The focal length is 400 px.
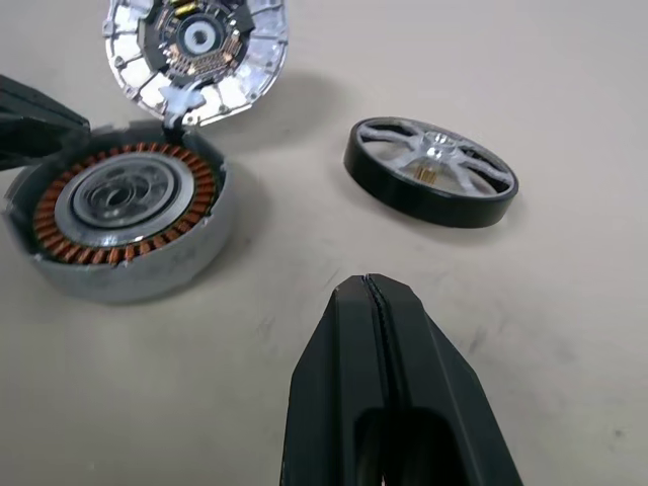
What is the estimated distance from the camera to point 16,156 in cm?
12.5

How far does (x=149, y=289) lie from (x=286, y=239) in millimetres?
64

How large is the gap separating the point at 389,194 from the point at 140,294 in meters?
0.11

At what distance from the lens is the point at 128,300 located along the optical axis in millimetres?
169

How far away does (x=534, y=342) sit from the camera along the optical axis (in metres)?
0.16

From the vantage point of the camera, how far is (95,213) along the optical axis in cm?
16.7

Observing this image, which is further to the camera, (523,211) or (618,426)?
(523,211)

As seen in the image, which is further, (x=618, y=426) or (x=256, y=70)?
(x=256, y=70)

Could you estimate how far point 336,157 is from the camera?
0.744 ft

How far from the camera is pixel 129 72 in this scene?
197mm

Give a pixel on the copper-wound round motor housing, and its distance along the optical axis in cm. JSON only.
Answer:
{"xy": [127, 218], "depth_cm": 16.7}

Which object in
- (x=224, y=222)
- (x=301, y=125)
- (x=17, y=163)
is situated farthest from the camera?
(x=301, y=125)

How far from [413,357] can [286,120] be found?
0.679 ft

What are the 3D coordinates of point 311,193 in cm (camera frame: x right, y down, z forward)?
(-0.4, -2.6, 20.9)

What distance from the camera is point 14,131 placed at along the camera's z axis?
12.2 cm

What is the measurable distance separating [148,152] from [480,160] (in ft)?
0.53

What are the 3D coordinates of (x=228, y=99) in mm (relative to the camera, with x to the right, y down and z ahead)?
(-45, -71, 197)

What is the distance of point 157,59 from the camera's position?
0.650ft
